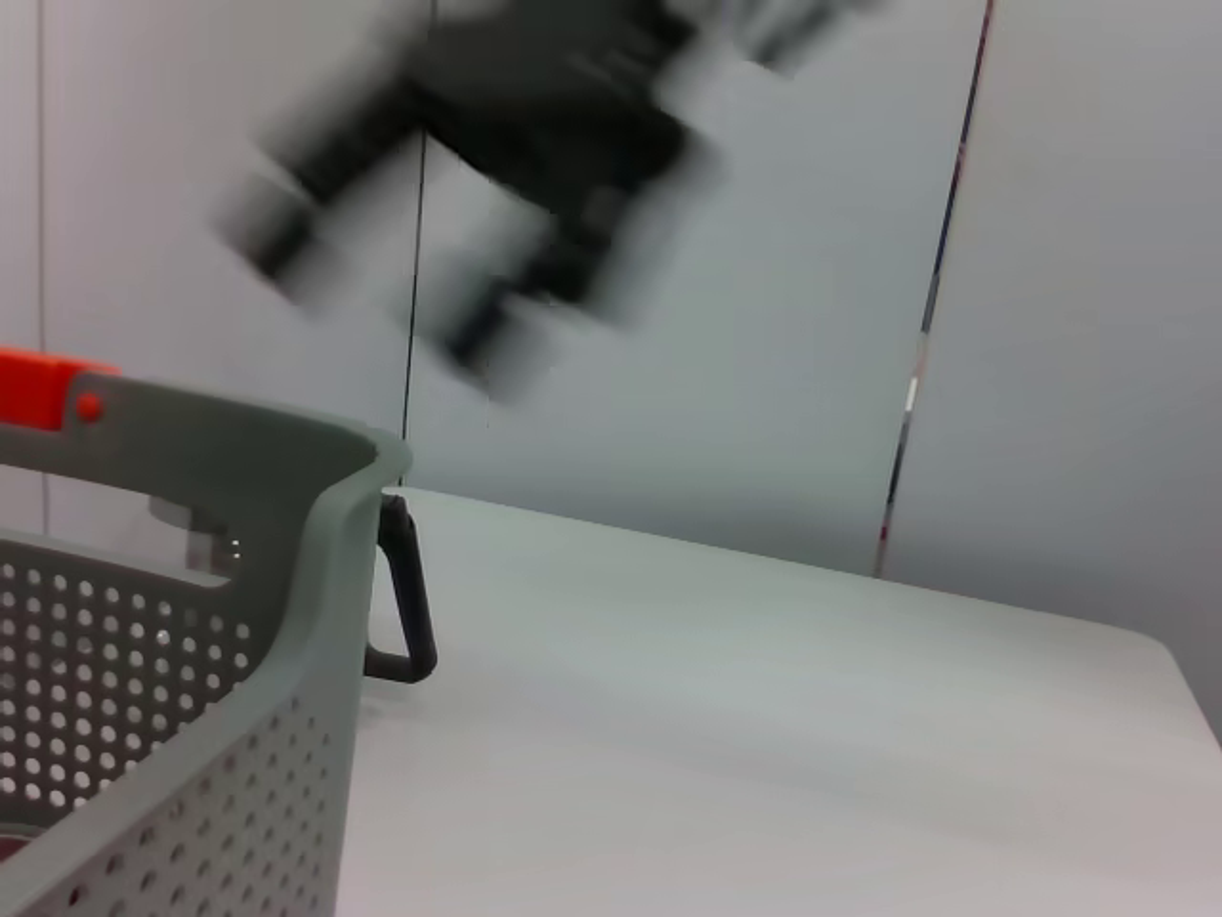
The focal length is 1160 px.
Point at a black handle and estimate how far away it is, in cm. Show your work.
Position in the image: (396, 530)
Edges: (400, 499), (400, 682)
Span in pixels = 682 - 499 = 183 px
True span: about 9.3 cm
Depth = focal length * true span / span in pixels = 1160 * 9.3 / 183 = 59.0 cm
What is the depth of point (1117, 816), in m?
0.57
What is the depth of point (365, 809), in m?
0.50
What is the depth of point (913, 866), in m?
0.50
